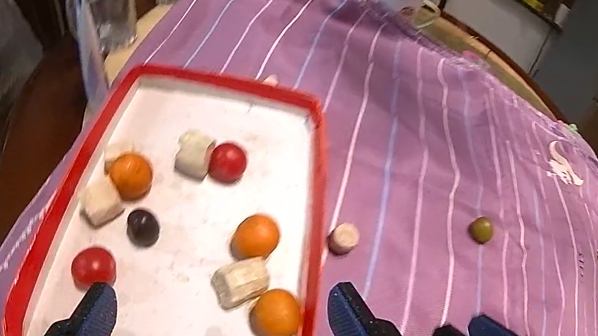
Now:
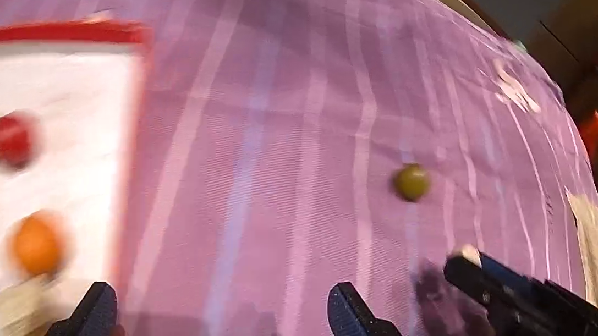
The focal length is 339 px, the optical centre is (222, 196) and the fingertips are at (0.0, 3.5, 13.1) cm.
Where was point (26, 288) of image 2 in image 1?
[252, 263]
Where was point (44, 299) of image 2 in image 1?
[267, 272]
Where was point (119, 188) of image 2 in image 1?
[309, 211]
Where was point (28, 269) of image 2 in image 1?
[247, 252]
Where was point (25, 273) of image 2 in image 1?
[242, 255]
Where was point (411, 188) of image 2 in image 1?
[481, 234]
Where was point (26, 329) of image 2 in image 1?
[250, 290]
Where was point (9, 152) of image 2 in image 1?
[226, 170]
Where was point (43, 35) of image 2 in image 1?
[237, 86]
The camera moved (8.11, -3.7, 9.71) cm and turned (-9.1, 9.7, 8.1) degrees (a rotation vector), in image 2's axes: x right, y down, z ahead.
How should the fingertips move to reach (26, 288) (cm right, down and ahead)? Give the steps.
In image 1: (252, 263)
Lens distortion: too large to triangulate
Estimated depth ≈ 14.1 cm
Right of the camera ≈ -9.6 cm
Down from the camera ≈ 4.5 cm
Offset = (right, down, depth) - fingertips = (-9.6, 4.5, 14.1) - (0.0, 3.5, 13.1) = (-9.6, 1.0, 1.0) cm
If I closed now, would that point be between the fingertips? no
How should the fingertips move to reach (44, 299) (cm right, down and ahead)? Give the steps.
In image 1: (267, 272)
Lens distortion: too large to triangulate
Estimated depth ≈ 14.4 cm
Right of the camera ≈ -8.7 cm
Down from the camera ≈ 5.1 cm
Offset = (right, down, depth) - fingertips = (-8.7, 5.1, 14.4) - (0.0, 3.5, 13.1) = (-8.7, 1.6, 1.3) cm
If I closed now, would that point be between the fingertips? no
